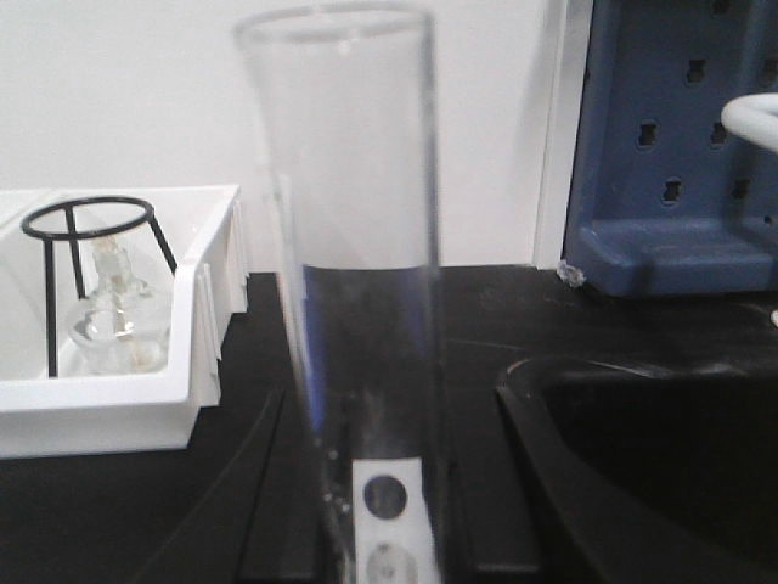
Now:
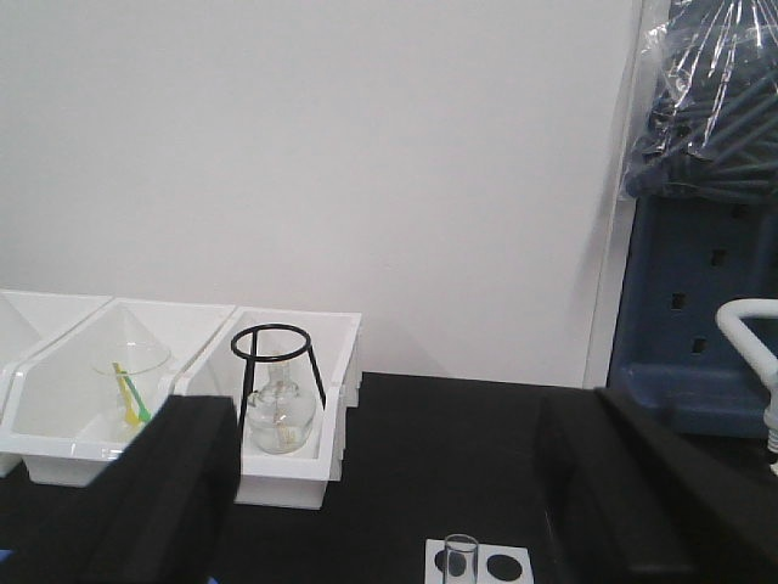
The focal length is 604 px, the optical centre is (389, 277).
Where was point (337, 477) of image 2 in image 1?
[212, 400]
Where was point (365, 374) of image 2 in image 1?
[255, 273]
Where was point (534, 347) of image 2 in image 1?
[471, 217]
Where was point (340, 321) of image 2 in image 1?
[206, 195]
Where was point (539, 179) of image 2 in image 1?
out of view
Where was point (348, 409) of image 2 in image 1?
[233, 315]
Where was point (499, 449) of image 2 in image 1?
[439, 341]
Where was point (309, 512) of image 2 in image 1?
[170, 454]
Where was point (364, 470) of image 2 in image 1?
[255, 387]
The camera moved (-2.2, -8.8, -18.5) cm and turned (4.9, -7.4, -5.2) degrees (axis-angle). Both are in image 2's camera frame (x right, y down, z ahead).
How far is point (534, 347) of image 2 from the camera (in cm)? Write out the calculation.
Same point in image 1: (471, 217)
Lens distortion: small
Corrected for the turn = (471, 217) rotated by (-4.9, 7.4, 5.2) degrees = (555, 279)
Disparity in y = 279 − 347 = -68 px
Pixels from centre = 279 − 277 = 2 px
Depth = (focal length × move down − pixels from centre × move ahead) ÷ disparity = (604 × (-8.8) − 2 × (-18.5)) ÷ (-68) = (-5315.2 − (-37)) ÷ (-68) = -5278.2 ÷ (-68) = 77.6 cm
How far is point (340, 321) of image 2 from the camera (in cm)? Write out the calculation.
Same point in image 1: (206, 195)
Lens distortion: small
Corrected for the turn = (206, 195) rotated by (-4.9, 7.4, 5.2) degrees = (295, 237)
Disparity in y = 237 − 321 = -84 px
Pixels from centre = 237 − 277 = -40 px
Depth = (focal length × move down − pixels from centre × move ahead) ÷ disparity = (604 × (-8.8) − (-40) × (-18.5)) ÷ (-84) = (-5315.2 − 740) ÷ (-84) = -6055.2 ÷ (-84) = 72.1 cm
